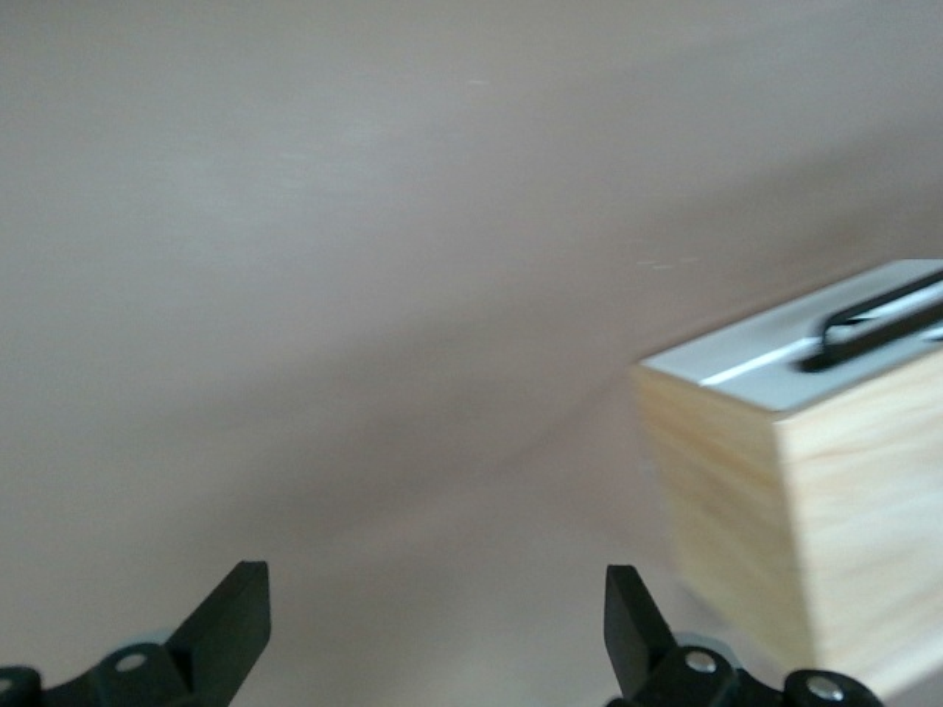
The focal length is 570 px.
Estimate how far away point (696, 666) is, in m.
0.10
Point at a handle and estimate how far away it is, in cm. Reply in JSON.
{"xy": [883, 312], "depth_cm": 44.5}
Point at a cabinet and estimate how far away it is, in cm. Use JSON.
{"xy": [827, 501], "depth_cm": 40.4}
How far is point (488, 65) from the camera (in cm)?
48.4
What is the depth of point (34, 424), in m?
0.45
